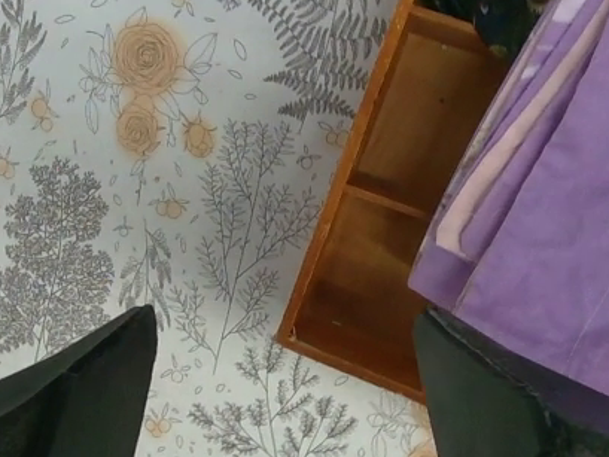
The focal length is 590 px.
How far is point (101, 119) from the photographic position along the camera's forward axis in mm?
350

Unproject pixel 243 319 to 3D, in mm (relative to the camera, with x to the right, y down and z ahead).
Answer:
(-37, 55, 351)

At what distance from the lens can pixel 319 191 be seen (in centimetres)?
33.1

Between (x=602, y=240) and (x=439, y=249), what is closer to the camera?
(x=602, y=240)

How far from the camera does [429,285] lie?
0.265 m

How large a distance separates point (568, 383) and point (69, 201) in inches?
13.07

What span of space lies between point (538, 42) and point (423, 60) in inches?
3.58

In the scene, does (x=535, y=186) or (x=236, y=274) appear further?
(x=236, y=274)

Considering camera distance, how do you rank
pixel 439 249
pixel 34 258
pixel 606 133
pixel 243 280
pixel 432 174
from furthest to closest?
pixel 34 258, pixel 243 280, pixel 432 174, pixel 439 249, pixel 606 133

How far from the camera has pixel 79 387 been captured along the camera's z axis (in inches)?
3.78

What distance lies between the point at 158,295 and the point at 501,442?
0.295 meters

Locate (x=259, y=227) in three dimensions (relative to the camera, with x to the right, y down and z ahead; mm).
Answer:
(-26, -1, 341)

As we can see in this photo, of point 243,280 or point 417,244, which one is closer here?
point 417,244

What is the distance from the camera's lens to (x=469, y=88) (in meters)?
0.305

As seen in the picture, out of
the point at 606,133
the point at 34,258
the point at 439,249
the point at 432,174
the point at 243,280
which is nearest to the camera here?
the point at 606,133

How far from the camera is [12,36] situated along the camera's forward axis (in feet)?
1.160

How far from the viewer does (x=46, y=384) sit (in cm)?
9.1

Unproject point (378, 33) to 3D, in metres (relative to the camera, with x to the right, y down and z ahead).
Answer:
(0.039, -0.103, 0.312)

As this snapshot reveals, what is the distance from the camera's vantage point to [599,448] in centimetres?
6.3

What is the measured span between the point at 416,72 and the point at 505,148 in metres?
0.090

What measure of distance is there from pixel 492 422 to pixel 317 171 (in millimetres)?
243

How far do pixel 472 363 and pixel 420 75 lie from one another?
230 millimetres

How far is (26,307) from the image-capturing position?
0.381 metres
